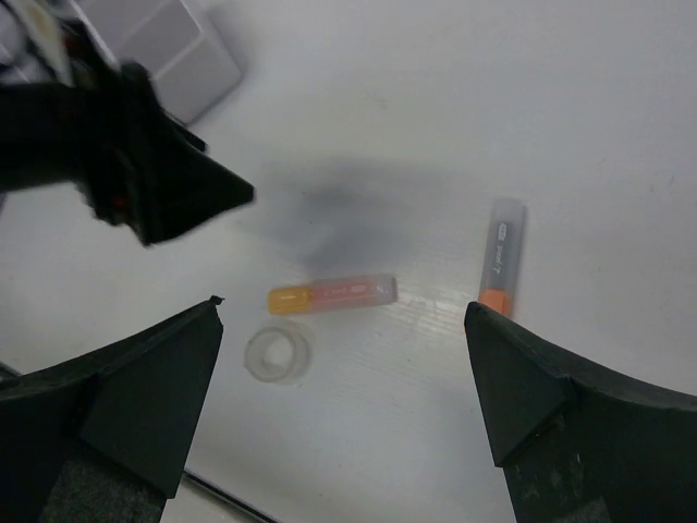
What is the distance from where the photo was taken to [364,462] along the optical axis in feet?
1.094

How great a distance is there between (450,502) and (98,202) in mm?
305

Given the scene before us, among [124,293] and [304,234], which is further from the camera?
[124,293]

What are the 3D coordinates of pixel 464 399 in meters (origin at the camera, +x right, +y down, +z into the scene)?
(0.079, 0.104, 0.316)

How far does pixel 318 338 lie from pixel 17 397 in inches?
12.19

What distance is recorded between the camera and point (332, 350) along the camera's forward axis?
36.6 cm

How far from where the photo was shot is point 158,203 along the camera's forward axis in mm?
248

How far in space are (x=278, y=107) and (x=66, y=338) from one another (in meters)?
0.366

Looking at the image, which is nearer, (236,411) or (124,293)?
(236,411)

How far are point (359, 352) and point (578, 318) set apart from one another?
16.8cm

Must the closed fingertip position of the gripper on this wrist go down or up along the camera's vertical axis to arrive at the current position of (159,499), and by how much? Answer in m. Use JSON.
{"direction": "down", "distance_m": 0.041}

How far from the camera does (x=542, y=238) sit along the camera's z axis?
1.054ft

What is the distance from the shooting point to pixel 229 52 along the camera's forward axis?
507 millimetres

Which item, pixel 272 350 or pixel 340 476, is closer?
pixel 340 476

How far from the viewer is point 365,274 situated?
37.1cm

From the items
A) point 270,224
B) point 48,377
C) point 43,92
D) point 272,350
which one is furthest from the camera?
point 270,224

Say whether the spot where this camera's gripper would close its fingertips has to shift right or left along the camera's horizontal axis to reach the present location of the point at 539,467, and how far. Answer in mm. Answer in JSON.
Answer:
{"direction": "right", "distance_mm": 44}

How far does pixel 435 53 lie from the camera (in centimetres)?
39.7

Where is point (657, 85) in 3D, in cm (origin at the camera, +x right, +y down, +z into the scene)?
(22.4, -12.9, 31.6)

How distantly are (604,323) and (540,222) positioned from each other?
0.278 ft

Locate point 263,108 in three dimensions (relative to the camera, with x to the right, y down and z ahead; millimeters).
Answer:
(-103, -163, 464)

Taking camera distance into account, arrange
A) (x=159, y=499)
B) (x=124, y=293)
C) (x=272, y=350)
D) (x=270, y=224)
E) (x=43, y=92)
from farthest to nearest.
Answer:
(x=124, y=293) → (x=270, y=224) → (x=272, y=350) → (x=43, y=92) → (x=159, y=499)

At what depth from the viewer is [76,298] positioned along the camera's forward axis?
0.508m

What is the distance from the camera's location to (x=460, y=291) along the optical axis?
0.336 meters

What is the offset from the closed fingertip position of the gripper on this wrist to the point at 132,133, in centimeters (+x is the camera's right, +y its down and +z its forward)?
(-11.0, -8.3, 6.8)

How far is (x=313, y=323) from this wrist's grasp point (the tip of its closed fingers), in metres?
0.235

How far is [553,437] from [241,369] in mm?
353
